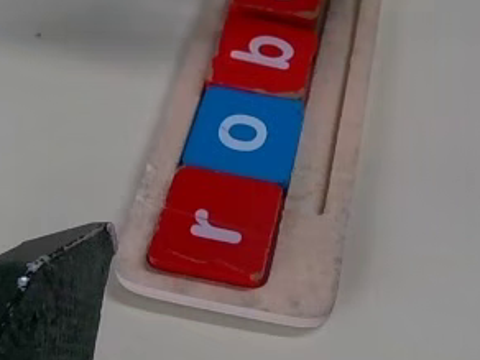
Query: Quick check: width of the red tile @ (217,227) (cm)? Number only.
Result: 3.1
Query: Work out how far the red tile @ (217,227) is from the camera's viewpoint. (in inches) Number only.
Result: 6.8
